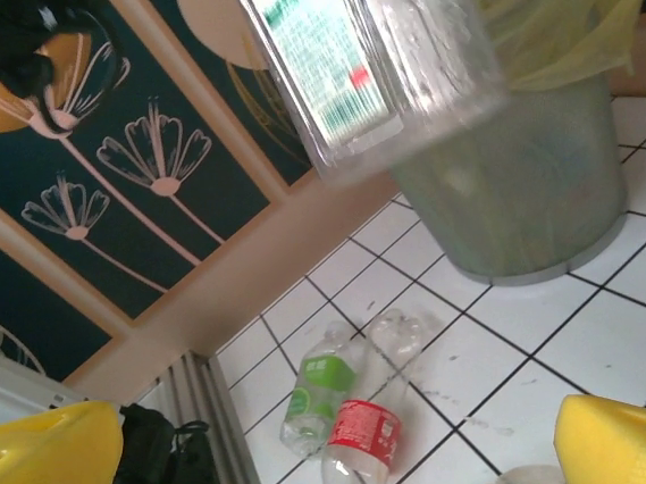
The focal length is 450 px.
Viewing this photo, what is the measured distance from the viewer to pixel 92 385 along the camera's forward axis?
0.752 metres

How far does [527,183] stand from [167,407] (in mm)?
618

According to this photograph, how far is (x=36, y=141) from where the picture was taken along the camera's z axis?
631 millimetres

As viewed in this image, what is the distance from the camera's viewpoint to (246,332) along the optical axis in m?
0.738

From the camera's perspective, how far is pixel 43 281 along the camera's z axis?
0.681m

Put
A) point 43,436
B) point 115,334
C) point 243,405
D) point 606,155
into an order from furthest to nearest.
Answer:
point 115,334 → point 243,405 → point 606,155 → point 43,436

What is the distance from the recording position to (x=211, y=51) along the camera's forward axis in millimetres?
689

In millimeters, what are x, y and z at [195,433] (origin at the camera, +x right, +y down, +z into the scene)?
(-170, 257, 592)

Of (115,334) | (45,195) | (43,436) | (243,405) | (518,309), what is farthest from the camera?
(115,334)

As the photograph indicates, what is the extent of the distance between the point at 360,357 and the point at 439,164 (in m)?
0.248

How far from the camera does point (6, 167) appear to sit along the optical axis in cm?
62.5

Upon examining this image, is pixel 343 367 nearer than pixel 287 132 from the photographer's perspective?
Yes

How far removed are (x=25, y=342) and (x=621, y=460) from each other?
2.683 ft

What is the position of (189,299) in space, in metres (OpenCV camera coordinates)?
(-0.232, 0.100, 0.777)

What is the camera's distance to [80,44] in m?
0.621

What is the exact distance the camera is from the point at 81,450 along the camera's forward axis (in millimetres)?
79

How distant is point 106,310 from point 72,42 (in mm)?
400

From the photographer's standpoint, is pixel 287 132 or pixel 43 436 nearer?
pixel 43 436

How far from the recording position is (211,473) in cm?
53.3

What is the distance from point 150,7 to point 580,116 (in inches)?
22.77

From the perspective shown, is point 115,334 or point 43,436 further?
point 115,334

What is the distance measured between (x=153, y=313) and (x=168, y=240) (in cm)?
13.0

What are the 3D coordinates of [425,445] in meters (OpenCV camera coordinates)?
(0.097, 0.193, 0.415)
